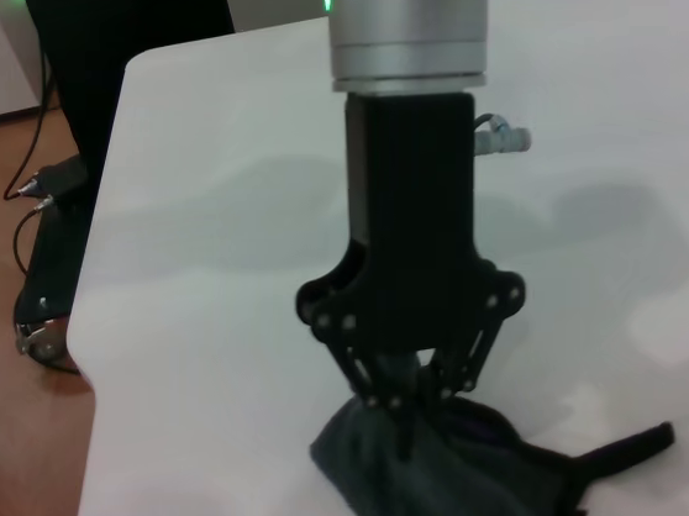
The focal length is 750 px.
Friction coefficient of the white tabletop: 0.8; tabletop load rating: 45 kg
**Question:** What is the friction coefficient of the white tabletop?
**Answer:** The friction coefficient of the white tabletop is 0.8.

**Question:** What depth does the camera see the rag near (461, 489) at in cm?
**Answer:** Around 32.3 centimetres

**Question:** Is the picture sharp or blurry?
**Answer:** Somewhat soft and blurry.

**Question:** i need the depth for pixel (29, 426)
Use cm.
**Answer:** Around 148.9 centimetres

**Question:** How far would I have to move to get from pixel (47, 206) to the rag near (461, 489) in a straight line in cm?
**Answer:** Around 165.8 centimetres

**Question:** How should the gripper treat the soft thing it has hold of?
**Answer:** Grip it firmly enough that it doesn't slip, and lift it slowly so it doesn't snag or drag.

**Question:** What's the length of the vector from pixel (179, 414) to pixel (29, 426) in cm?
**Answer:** Around 125.3 centimetres

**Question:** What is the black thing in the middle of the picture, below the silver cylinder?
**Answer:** It is a robot gripper with jointed fingers.

